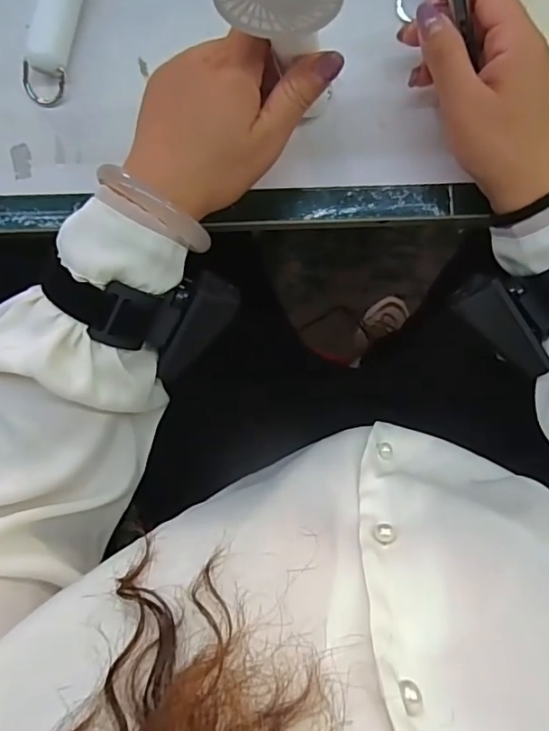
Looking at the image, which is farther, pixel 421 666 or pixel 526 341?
pixel 526 341

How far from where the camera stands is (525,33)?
0.259 metres

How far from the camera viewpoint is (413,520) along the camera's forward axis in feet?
0.845

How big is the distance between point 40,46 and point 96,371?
8.55 inches

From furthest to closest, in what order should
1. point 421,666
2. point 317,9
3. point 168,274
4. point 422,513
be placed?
point 168,274
point 422,513
point 317,9
point 421,666

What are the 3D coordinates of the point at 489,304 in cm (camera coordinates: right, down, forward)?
(12.9, -3.7, 30.9)

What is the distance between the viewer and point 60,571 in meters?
0.291

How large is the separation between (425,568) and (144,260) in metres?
0.200

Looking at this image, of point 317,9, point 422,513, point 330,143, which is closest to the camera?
point 317,9

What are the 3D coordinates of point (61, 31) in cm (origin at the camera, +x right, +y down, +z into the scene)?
(-13.8, -21.7, 33.3)

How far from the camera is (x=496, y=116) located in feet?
0.850

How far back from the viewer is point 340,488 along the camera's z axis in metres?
0.284

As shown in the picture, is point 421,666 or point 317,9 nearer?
point 421,666

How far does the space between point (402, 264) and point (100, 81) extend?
2.514 ft

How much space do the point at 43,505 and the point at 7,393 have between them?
0.064 m

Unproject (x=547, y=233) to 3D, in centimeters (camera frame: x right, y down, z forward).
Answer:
(14.9, -7.3, 27.8)

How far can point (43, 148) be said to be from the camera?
353mm

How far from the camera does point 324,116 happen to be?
1.108 feet

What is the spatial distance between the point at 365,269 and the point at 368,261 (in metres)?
0.017

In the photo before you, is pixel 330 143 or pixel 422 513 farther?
pixel 330 143

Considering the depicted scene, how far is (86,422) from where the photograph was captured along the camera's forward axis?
1.012 ft

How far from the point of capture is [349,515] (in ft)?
0.873
